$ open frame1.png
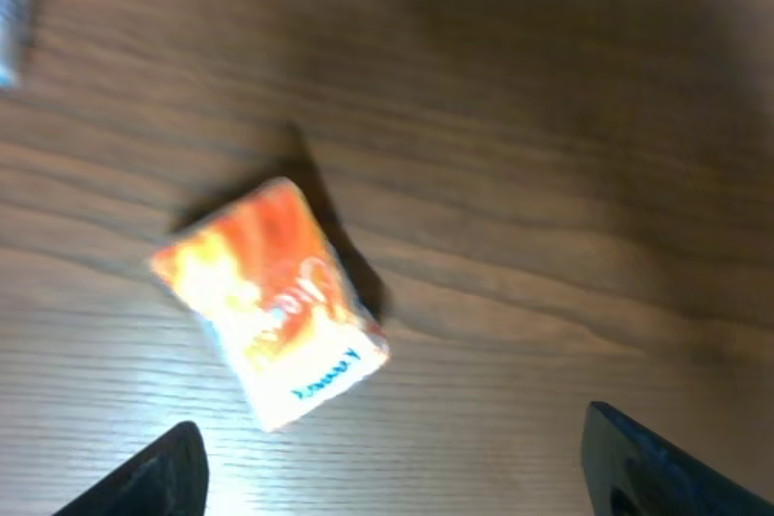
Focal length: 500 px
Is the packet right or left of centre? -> left
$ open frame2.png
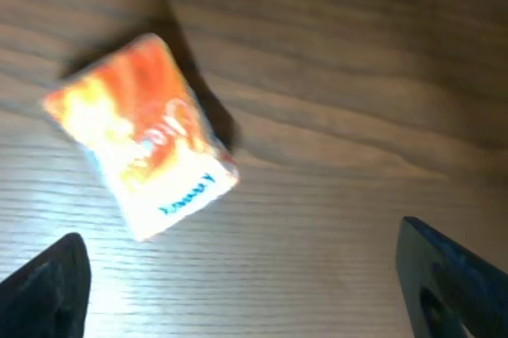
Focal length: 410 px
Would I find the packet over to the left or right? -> left
